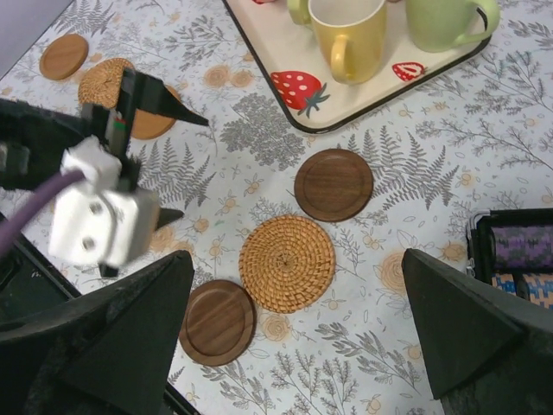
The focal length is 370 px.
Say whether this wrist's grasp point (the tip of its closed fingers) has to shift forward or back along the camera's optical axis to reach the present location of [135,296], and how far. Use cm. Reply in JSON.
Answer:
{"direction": "back", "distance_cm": 4.8}

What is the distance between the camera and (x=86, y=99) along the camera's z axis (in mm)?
587

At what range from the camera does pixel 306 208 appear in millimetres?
421

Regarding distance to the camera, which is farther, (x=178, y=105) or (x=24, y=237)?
(x=24, y=237)

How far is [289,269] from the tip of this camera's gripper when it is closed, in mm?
258

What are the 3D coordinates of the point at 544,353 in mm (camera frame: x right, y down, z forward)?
(46, 25, 61)

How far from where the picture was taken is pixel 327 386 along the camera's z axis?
35.6cm

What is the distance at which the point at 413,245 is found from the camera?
0.379m

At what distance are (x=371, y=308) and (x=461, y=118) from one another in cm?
23.7

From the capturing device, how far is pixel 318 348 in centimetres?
37.0

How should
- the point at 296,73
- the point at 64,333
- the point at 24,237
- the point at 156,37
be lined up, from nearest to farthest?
the point at 64,333 → the point at 296,73 → the point at 24,237 → the point at 156,37

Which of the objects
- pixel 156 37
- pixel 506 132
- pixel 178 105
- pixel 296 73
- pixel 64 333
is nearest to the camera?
pixel 64 333

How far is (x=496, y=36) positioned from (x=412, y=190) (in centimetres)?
22.5

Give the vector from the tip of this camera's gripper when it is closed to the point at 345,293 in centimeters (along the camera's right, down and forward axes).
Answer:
(6.3, 6.9, 23.3)

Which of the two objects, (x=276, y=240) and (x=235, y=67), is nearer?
(x=276, y=240)

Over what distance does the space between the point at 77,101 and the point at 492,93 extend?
0.590 m

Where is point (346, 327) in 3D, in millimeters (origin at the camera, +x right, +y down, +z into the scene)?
(70, 120, 370)

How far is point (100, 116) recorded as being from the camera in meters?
0.237

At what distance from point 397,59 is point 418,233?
0.740 feet

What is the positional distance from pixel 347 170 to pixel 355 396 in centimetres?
23.3

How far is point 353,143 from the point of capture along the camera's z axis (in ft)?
1.438

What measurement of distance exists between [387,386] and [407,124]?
0.930 ft

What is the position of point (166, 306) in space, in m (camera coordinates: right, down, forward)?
(-0.036, 0.032, 0.123)

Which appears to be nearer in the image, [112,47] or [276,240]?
[276,240]

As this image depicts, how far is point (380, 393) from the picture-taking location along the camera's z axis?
0.340 meters

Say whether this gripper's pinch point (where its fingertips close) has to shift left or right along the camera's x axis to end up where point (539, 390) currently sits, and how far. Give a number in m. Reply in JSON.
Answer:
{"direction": "right", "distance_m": 0.038}

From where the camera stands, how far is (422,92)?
43.6cm
